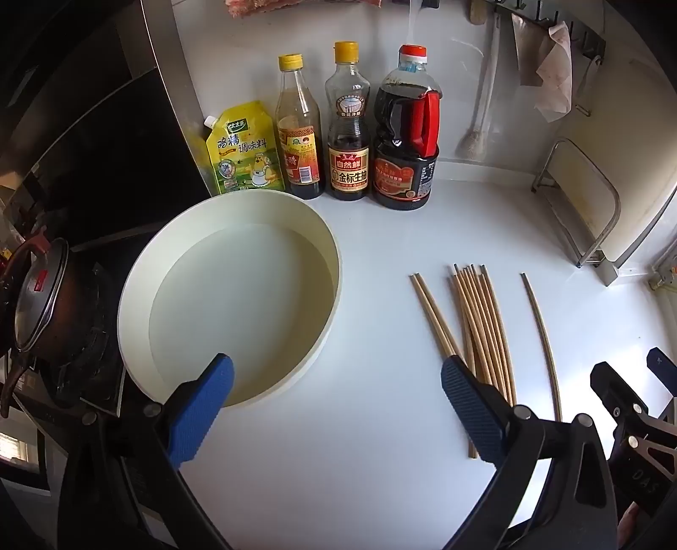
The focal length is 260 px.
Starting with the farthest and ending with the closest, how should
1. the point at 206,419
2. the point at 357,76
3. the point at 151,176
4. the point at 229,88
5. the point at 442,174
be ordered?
the point at 442,174
the point at 151,176
the point at 229,88
the point at 357,76
the point at 206,419

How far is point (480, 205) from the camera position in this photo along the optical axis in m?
0.411

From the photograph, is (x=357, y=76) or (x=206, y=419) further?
(x=357, y=76)

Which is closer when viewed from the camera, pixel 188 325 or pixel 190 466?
pixel 190 466

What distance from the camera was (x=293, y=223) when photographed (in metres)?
0.343

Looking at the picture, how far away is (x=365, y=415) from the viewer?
0.807ft

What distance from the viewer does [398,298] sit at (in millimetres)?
319

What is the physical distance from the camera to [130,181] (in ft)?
1.091

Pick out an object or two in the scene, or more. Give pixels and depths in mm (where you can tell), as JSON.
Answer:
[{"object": "round white basin", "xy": [126, 305], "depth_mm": 252}, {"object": "lidded pot", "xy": [42, 296]}, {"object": "single chopstick", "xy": [545, 338], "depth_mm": 268}, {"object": "yellow seasoning pouch", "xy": [243, 148], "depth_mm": 383}]

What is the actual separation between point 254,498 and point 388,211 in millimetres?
440

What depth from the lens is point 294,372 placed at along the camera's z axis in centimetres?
19.7

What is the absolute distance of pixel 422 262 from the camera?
0.347 meters

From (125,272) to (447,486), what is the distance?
1.974ft

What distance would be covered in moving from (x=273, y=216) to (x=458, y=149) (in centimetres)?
36.1

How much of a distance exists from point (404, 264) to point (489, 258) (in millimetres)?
142

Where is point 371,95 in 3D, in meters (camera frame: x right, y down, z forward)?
(0.048, -0.272, 0.301)

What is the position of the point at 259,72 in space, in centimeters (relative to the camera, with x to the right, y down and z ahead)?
(-12.1, -32.5, 28.8)

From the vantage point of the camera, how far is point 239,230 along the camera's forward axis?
0.363 m
